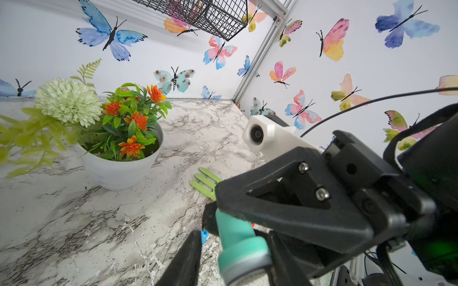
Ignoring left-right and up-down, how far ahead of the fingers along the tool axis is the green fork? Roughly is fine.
That'd be 25 cm.
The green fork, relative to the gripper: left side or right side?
The green fork? left.
